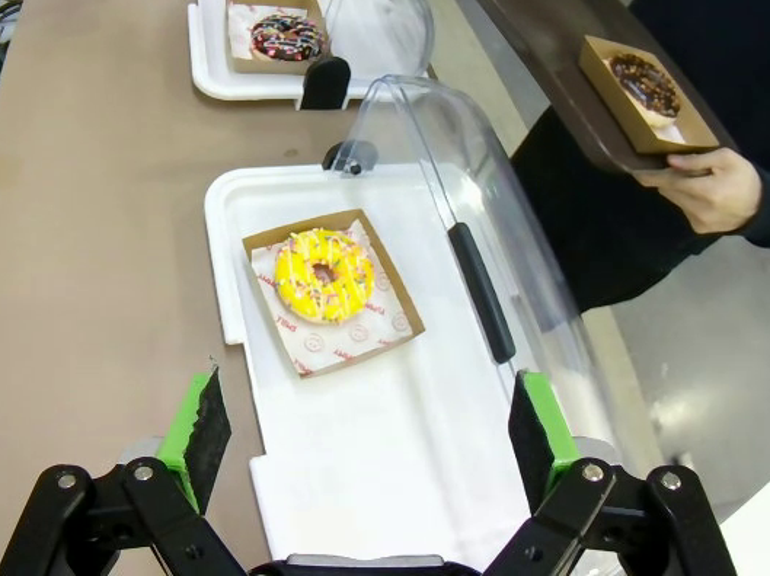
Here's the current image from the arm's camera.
I need the width of the yellow donut at (313, 255).
(A) 0.183 meters
(B) 0.092 meters
B
Camera distance of the boxed chocolate donut at (658, 118)?
(A) 0.724 meters
(B) 2.302 meters
(C) 0.406 meters
(D) 1.291 meters
C
